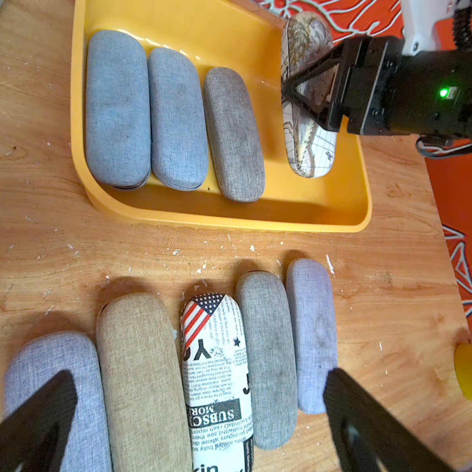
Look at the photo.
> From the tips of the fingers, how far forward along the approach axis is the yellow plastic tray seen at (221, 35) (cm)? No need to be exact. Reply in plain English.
The remaining forward travel before the fingers are even with the yellow plastic tray seen at (221, 35) is 33 centimetres.
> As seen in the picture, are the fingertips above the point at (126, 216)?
No.
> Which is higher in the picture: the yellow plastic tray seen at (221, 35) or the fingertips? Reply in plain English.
In the picture, the yellow plastic tray seen at (221, 35) appears higher than the fingertips.
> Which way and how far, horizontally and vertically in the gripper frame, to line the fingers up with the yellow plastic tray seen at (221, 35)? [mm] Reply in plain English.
In the end effector's frame, pointing the fingers straight at the yellow plastic tray seen at (221, 35) calls for a shift of 31 millimetres right and 141 millimetres up.
